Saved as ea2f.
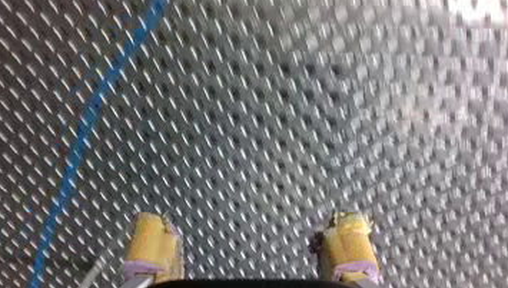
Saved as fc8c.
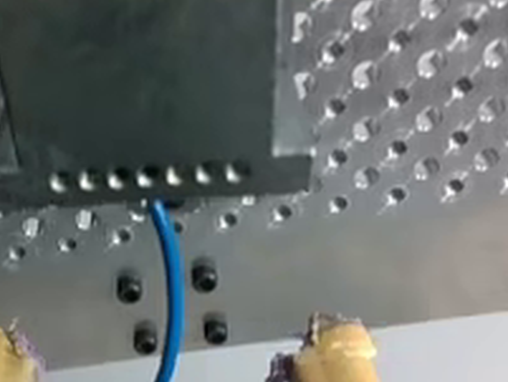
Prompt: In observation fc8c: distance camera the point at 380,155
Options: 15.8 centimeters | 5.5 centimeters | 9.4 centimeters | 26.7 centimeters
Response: 26.7 centimeters

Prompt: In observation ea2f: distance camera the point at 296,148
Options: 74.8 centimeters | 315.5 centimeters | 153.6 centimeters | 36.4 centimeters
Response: 36.4 centimeters

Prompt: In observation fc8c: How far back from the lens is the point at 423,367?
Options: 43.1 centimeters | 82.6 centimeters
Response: 82.6 centimeters

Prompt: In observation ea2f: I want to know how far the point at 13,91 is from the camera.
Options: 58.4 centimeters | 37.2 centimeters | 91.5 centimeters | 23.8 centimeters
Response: 37.2 centimeters

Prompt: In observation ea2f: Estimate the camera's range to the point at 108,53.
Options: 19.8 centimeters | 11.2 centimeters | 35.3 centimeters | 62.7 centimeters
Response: 35.3 centimeters

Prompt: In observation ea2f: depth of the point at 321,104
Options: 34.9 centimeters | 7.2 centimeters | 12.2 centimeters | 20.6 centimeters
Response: 34.9 centimeters

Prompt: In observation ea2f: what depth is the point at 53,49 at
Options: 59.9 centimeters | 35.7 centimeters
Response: 35.7 centimeters

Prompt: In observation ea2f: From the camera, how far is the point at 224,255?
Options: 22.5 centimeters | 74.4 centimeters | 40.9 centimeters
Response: 40.9 centimeters

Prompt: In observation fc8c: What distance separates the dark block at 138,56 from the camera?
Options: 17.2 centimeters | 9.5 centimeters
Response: 9.5 centimeters

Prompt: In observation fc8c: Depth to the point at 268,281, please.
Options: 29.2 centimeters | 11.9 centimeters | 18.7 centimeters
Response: 29.2 centimeters

